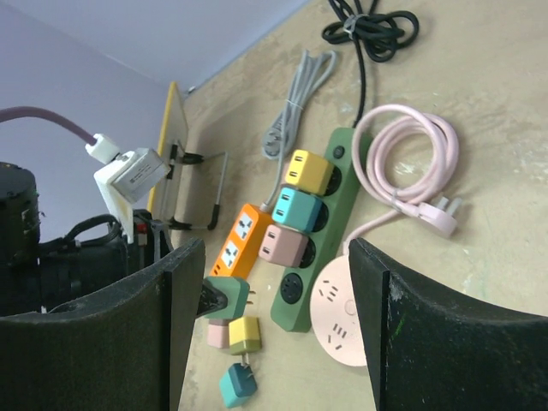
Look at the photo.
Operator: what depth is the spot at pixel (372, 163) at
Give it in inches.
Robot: 14.5
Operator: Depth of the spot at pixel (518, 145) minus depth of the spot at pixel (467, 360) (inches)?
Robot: 8.8
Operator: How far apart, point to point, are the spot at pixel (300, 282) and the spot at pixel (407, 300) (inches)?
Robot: 12.3
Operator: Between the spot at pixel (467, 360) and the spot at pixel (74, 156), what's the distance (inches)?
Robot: 33.3
